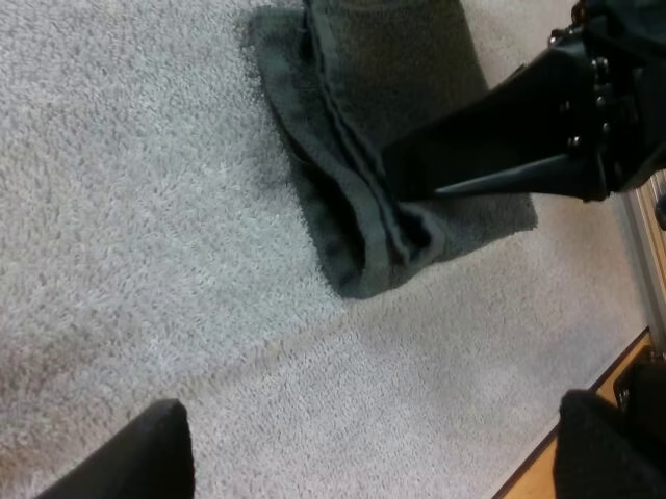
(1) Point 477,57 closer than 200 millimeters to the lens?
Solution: no
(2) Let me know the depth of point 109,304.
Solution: 221 millimeters
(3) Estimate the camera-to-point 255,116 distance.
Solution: 273 millimeters
